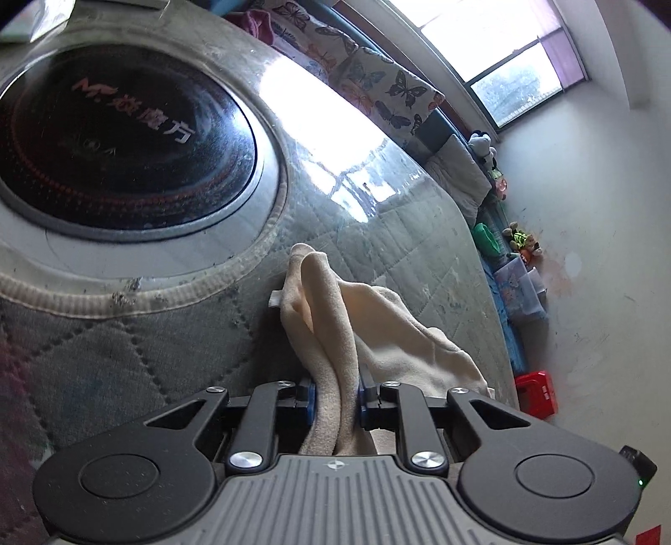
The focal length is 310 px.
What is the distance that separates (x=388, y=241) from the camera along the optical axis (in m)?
0.32

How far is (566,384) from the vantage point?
151.6 centimetres

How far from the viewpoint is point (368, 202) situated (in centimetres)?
33.3

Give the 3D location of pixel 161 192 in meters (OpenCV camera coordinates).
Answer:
(-0.104, -0.062, 0.158)

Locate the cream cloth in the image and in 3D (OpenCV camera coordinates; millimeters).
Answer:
[335,318], at (0, 11, 146)

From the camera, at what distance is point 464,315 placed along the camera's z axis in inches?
15.82

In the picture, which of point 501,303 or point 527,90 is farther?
point 527,90

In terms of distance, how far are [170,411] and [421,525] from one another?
7.4 centimetres

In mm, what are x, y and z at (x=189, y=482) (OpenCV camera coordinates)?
(-30, 39, 50)

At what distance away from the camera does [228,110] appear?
0.774 feet

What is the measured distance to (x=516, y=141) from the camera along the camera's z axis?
2.35 metres

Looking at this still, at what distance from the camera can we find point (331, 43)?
1.22 meters

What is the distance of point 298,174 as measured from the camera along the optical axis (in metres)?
0.26

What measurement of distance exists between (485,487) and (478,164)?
243.2cm

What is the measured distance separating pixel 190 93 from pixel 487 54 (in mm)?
2921

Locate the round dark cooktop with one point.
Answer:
(109,134)

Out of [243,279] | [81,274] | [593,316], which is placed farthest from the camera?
[593,316]

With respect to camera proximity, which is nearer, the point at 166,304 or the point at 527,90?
the point at 166,304

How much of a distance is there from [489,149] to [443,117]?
1.751 feet
